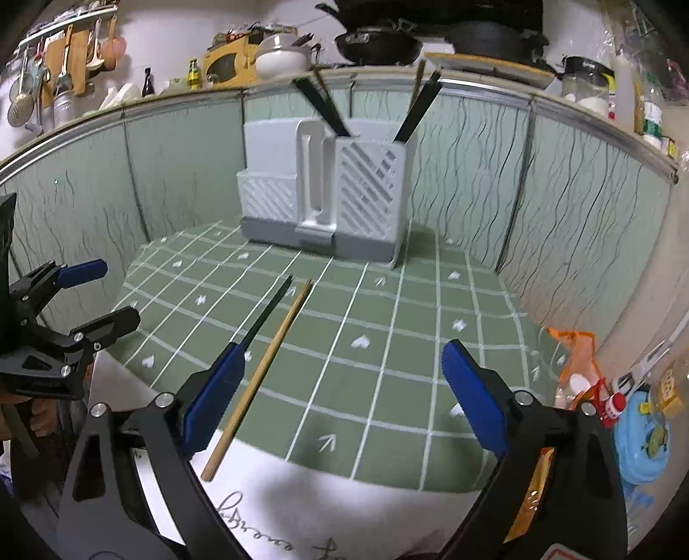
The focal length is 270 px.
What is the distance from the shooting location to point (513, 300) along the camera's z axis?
0.287 m

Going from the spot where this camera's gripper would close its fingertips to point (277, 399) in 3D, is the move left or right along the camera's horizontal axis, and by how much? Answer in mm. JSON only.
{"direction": "left", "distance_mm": 53}

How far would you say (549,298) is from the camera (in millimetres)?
522

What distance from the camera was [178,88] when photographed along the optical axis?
87.3cm

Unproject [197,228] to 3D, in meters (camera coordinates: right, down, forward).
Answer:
(-0.269, -0.088, 0.436)

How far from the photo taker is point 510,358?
0.216m

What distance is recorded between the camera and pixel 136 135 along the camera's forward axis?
19.75 inches

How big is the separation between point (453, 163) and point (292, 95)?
1.669 feet

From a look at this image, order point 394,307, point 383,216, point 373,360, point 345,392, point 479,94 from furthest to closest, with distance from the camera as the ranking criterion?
point 479,94
point 383,216
point 394,307
point 373,360
point 345,392

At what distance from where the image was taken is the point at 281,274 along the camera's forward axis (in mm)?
329

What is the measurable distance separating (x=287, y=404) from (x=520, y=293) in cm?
63.2

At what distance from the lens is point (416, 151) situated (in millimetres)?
574

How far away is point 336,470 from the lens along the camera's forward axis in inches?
5.78

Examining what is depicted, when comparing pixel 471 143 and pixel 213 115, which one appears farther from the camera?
pixel 213 115

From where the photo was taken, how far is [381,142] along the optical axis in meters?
0.258

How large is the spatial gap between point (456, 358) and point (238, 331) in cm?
21.3

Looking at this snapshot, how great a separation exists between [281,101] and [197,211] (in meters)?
0.463

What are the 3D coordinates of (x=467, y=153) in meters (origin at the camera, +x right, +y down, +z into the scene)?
(0.285, -0.278, 0.508)

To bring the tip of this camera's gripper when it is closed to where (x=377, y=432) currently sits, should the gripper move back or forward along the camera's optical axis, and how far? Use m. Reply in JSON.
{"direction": "forward", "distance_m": 0.042}

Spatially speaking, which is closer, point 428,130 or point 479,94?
point 479,94

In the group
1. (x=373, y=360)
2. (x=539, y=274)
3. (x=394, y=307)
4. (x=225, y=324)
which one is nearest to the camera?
(x=373, y=360)

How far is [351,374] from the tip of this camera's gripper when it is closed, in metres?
0.098

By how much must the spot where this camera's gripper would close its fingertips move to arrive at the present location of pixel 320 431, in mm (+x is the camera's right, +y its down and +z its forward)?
(-17, 79, 43)

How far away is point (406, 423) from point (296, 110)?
814 mm

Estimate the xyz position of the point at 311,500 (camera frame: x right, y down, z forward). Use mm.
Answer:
(-19, 147, 126)

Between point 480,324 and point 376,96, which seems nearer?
point 480,324

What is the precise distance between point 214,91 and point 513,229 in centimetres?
97.6
